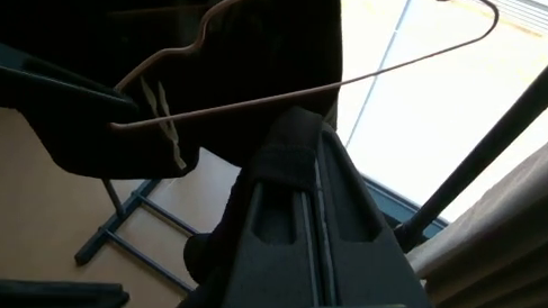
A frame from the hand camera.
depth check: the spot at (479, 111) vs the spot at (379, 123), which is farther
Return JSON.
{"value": "spot at (379, 123)"}
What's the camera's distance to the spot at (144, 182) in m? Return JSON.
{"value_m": 1.4}
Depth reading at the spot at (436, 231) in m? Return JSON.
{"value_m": 1.3}
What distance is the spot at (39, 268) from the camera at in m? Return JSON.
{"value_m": 1.2}
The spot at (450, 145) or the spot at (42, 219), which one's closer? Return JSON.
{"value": "spot at (450, 145)"}
